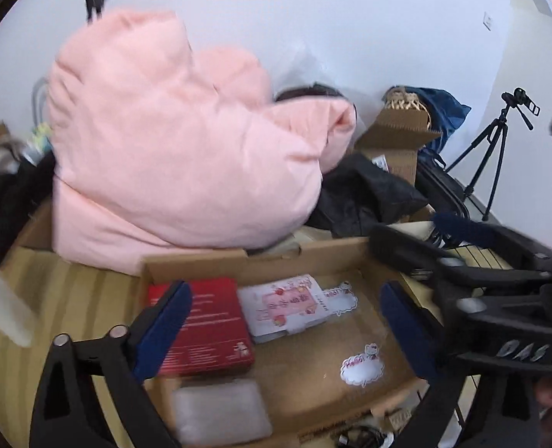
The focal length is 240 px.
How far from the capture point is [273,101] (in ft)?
1.893

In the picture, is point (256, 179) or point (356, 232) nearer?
point (256, 179)

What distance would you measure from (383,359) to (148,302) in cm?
29.2

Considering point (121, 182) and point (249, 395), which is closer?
point (249, 395)

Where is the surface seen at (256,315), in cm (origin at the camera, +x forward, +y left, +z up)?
(25.7, 2.3, -10.4)

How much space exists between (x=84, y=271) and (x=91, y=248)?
8.9cm

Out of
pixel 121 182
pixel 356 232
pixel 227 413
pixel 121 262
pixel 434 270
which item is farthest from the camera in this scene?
pixel 356 232

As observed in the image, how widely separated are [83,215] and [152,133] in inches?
4.95

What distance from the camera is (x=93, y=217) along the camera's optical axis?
8.24 inches

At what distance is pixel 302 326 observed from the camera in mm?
253

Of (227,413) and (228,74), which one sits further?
(228,74)

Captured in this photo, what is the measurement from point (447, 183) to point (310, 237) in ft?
1.926

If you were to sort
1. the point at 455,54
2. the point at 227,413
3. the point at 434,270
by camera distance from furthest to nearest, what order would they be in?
1. the point at 455,54
2. the point at 227,413
3. the point at 434,270

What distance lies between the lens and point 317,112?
33.6 centimetres

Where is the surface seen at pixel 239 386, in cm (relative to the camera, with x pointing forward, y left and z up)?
(18.1, 3.6, -15.2)

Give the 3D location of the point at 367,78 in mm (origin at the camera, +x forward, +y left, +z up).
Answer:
(660, -312, 499)

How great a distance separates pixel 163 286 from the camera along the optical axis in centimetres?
24.3

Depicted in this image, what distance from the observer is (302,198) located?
0.295m

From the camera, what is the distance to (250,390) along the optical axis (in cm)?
18.0

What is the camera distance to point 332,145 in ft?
1.218

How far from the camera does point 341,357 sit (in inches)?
9.76

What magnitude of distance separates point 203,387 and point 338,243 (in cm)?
23.2

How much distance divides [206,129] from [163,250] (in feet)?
0.473
